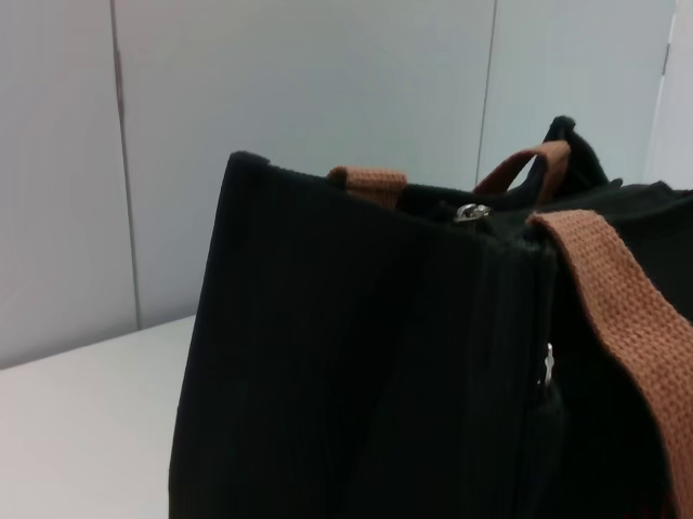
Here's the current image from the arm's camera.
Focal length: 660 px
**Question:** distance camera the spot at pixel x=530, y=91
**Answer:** Somewhere near 76.6 centimetres.

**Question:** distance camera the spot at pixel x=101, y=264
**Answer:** Somewhere near 48.8 centimetres.

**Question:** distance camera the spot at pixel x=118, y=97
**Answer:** Somewhere near 45.7 centimetres.

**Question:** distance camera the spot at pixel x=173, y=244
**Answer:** Somewhere near 52.2 centimetres.

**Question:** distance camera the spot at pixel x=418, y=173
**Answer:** Somewhere near 68.2 centimetres.

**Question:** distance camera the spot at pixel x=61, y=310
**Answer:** Somewhere near 48.1 centimetres.

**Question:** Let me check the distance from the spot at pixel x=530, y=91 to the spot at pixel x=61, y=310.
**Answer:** That's roughly 55.9 centimetres.

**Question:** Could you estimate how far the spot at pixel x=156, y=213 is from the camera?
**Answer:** Roughly 50.3 centimetres.

